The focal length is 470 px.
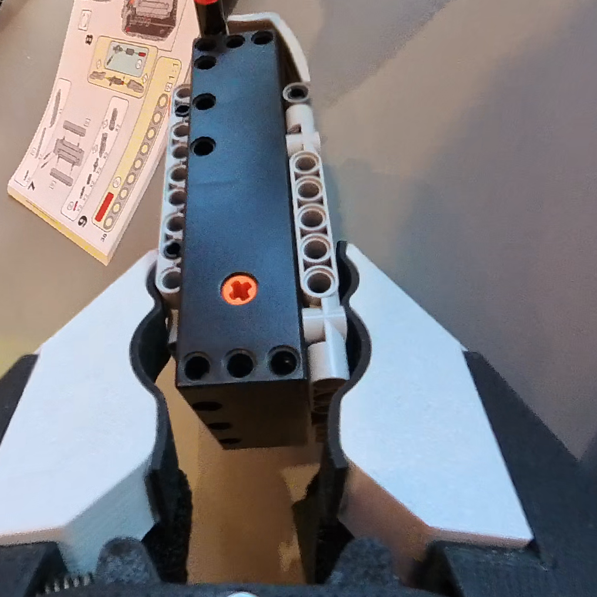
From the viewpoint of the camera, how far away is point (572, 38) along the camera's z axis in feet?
0.481

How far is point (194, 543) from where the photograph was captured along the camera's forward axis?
0.167m

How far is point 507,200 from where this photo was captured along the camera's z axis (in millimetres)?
145

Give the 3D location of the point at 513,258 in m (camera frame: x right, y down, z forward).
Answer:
(0.060, -0.011, 0.140)

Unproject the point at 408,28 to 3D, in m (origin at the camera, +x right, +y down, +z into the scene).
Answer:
(0.039, -0.098, 0.175)

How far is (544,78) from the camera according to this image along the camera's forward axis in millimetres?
147

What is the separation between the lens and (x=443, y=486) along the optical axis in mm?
70

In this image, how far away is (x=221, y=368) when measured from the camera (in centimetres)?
8.7

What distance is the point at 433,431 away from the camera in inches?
3.09

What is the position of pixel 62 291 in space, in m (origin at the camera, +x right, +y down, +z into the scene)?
(-0.125, -0.003, 0.239)

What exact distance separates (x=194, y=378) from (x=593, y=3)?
15.7 centimetres

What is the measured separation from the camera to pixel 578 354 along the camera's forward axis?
128 mm

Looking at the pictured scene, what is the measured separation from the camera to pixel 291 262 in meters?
0.098
